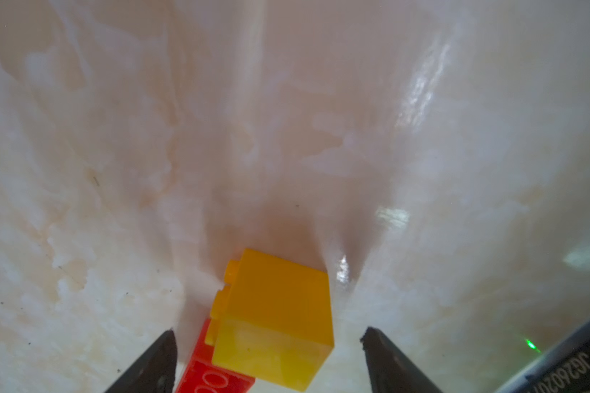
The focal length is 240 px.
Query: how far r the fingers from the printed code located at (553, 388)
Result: 13.5 centimetres
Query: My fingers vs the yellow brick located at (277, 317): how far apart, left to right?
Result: right by 0.3 centimetres
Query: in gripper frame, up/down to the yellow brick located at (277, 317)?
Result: up by 2.0 centimetres
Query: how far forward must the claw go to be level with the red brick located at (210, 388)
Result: 0.9 centimetres
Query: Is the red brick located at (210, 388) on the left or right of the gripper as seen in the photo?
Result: left
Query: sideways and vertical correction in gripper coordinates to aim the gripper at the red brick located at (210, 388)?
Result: left by 3.0 centimetres; down by 4.4 centimetres
